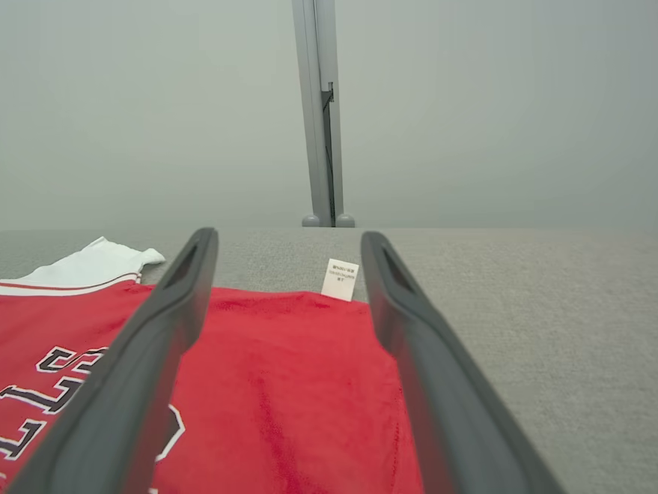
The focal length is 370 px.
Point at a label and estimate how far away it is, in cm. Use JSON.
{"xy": [343, 271], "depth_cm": 30.8}
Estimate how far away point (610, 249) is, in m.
0.360
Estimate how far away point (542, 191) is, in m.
0.656
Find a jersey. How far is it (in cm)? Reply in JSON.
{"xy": [290, 417], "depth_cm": 21.1}
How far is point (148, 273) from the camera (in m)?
0.389
